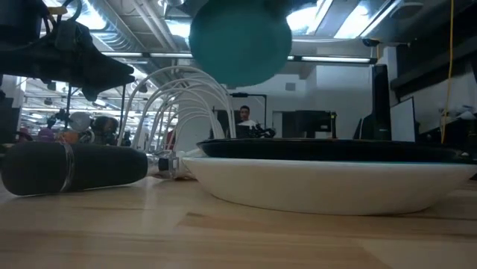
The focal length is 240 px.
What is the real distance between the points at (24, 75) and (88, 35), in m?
0.127
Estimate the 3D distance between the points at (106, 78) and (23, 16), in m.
0.146
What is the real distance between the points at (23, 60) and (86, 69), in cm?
9.6
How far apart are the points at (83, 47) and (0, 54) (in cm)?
11.9
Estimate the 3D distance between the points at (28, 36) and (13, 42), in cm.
2.8
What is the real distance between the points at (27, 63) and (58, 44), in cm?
9.6
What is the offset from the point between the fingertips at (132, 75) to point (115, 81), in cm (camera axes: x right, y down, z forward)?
-3.3, 1.2, 0.4
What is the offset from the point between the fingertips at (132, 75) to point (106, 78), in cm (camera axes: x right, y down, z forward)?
-5.1, 0.7, 0.2
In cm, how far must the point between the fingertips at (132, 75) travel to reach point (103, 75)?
5.3
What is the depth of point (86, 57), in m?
0.394
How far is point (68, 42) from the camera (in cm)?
34.9
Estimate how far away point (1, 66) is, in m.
0.386
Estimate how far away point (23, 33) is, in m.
0.403
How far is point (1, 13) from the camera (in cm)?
38.4
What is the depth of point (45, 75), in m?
0.407
